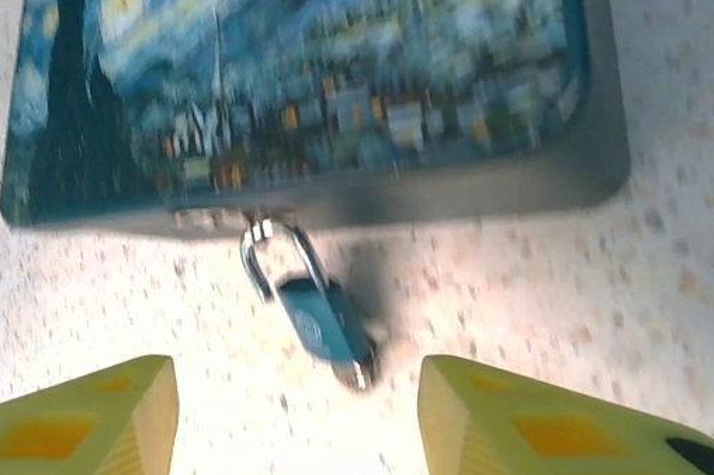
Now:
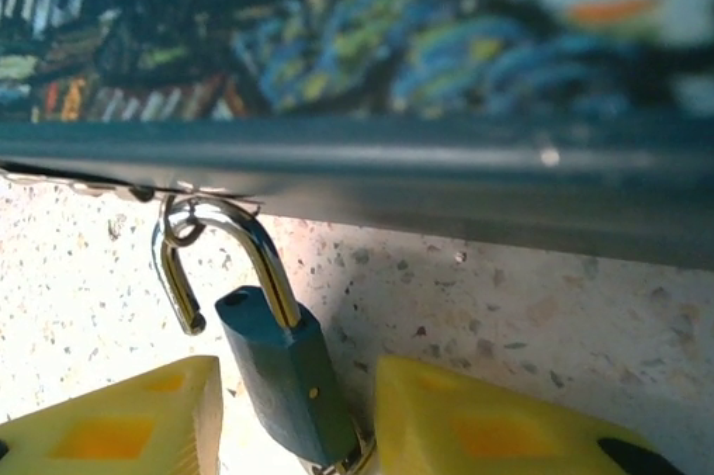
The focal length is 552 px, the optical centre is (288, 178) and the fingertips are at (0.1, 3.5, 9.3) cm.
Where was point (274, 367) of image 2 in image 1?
[317, 311]
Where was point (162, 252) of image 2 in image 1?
[247, 254]
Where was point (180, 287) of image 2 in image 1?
[258, 274]
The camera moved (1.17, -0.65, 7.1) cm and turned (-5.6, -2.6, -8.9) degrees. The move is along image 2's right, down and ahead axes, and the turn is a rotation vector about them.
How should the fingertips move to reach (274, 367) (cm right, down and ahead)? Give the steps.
Match in image 1: (317, 311)
Lens distortion: small
With the camera's turn undone = (317, 311) rotated by (5.6, 2.6, 8.9) degrees = (325, 260)
Parallax in y = 260 - 367 = -107 px
Pixels from centre = 260 - 178 = 82 px
Depth = (focal length * move down - pixels from centre * move ahead) / parallax = (552 * (-0.65) - 82 * 7.1) / (-107) = (-358.8 - 582.2) / (-107) = -941 / (-107) = 8.8 cm
Right of the camera = (x - centre x) * depth / focal length = (274 - 288) * 8.8 / 552 = -0.2 cm
Down from the camera = (y - centre y) * depth / focal length = (367 - 178) * 8.8 / 552 = 3.0 cm
Offset = (right, down, depth) - fingertips = (-0.2, 3.0, 8.8) - (0.1, 3.5, 9.3) = (-0.3, -0.5, -0.5) cm
Between the fingers? yes
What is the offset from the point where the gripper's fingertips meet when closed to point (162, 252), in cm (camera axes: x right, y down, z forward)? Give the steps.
Match in image 1: (247, 254)
Lens distortion: small
With the camera's turn undone = (247, 254) rotated by (5.6, 2.6, 8.9) degrees = (265, 194)
Parallax in x = 265 - 162 = 103 px
Pixels from centre = 265 - 288 = -23 px
Depth = (focal length * move right - pixels from centre * move ahead) / parallax = (552 * 1.17 - (-23) * 7.1) / 103 = (645.84 - (-163.3)) / 103 = 809.14 / 103 = 7.9 cm
Right of the camera = (x - centre x) * depth / focal length = (162 - 288) * 7.9 / 552 = -1.8 cm
Down from the camera = (y - centre y) * depth / focal length = (252 - 178) * 7.9 / 552 = 1.1 cm
Offset = (right, down, depth) - fingertips = (-1.8, 1.1, 7.9) - (0.1, 3.5, 9.3) = (-1.9, -2.4, -1.4) cm
Between the fingers? no
